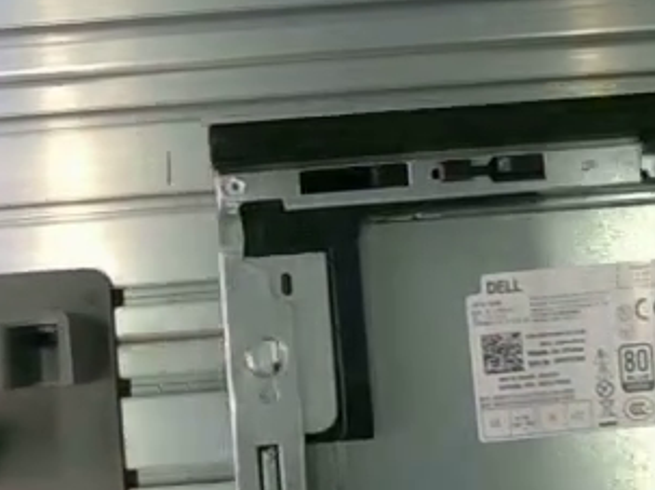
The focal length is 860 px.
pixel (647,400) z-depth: 22.2 cm
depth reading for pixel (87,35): 38.3 cm
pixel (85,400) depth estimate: 36.0 cm
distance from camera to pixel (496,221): 22.3 cm
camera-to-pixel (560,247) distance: 22.4 cm
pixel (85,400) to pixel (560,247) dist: 22.2 cm
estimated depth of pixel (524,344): 22.1 cm
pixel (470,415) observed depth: 21.8 cm
